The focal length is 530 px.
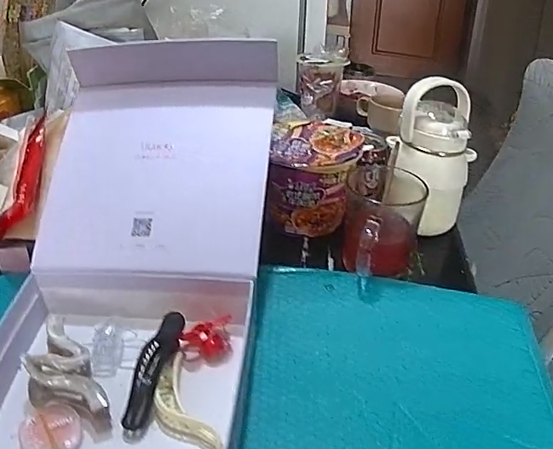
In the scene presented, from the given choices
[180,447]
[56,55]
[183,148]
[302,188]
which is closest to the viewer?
[180,447]

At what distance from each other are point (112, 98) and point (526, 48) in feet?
9.74

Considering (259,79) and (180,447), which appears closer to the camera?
(180,447)

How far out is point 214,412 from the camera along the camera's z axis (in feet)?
1.32

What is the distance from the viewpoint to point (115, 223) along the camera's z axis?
487 millimetres

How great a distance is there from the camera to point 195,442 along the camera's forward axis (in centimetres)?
37.7

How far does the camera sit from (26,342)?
1.485 feet

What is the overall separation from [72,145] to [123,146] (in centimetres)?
6.0

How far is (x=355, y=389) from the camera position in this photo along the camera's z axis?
1.405ft

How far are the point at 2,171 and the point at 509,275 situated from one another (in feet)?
2.44

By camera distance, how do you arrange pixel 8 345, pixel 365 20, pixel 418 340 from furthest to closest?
1. pixel 365 20
2. pixel 418 340
3. pixel 8 345

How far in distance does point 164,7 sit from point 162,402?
910mm

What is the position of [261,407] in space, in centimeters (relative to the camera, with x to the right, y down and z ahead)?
(-1.3, 15.0, 41.2)

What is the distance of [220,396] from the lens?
0.42 meters

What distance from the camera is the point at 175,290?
18.64 inches

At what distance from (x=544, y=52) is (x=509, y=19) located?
0.67 metres

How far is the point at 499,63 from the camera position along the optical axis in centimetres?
322.3

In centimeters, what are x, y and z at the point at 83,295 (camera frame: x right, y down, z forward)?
(-18.8, 6.3, 48.6)

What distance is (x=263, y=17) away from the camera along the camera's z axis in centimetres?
105.5

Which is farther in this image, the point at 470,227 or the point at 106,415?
the point at 470,227

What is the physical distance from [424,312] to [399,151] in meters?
0.21

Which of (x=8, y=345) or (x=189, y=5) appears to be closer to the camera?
(x=8, y=345)

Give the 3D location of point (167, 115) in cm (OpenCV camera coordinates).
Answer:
(-11.2, -11.8, 53.7)
